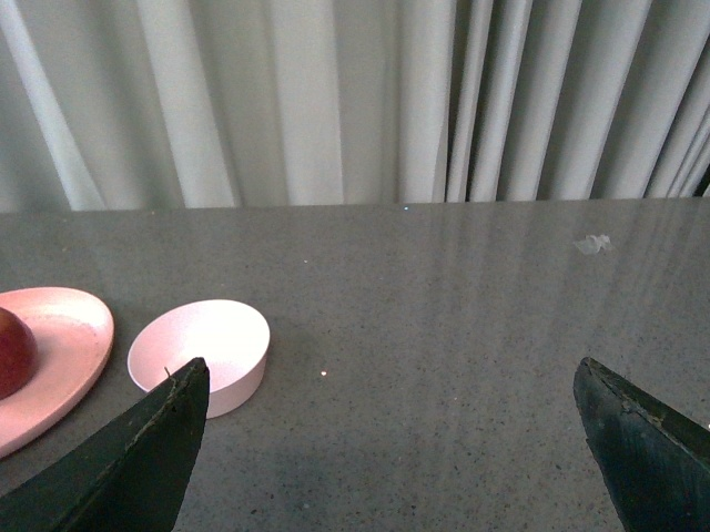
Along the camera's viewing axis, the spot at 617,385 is 8.8 cm out.
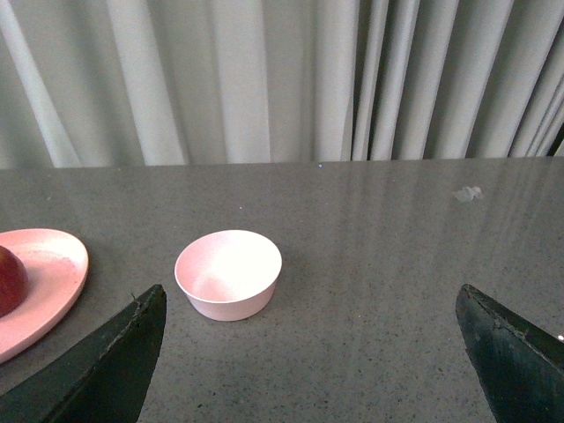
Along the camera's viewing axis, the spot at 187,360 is 34.2 cm out.
